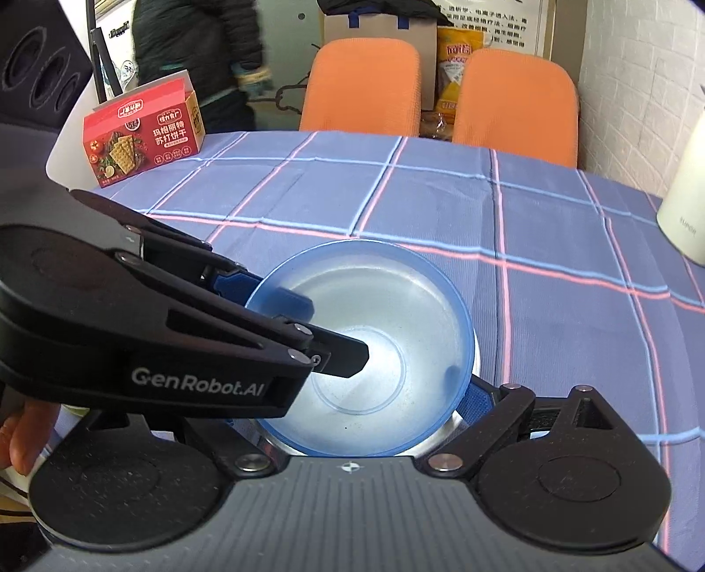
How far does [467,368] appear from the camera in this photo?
0.363ft

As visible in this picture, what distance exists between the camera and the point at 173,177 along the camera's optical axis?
0.464m

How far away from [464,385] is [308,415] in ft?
0.208

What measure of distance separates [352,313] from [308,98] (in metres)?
0.952

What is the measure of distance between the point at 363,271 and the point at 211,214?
300mm

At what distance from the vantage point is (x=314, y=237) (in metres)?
0.327

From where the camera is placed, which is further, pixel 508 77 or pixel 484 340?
pixel 508 77

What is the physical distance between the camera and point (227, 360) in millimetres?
66

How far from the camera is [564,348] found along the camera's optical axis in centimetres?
21.8

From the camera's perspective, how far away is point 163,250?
0.123 meters

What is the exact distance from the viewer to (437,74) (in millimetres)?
1001

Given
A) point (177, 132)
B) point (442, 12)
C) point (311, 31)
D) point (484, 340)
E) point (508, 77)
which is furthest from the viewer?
point (311, 31)

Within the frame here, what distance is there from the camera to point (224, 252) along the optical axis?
0.319 m

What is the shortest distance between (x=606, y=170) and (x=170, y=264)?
1088 millimetres

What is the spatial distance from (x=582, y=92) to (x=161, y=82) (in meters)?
1.350

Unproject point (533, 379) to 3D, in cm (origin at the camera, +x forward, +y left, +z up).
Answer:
(20.4, -13.0, -6.6)

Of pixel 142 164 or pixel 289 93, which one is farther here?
pixel 289 93

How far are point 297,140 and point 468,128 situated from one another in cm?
53.7

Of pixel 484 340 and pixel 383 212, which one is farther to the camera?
pixel 383 212

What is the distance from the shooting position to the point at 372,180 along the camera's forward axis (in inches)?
15.77

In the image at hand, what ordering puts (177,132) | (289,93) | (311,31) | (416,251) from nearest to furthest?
(416,251) → (177,132) → (311,31) → (289,93)

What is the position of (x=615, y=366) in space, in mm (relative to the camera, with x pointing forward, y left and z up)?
(199, -215, -65)

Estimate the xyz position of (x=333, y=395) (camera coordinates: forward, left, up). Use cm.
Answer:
(13.4, 0.8, -4.6)
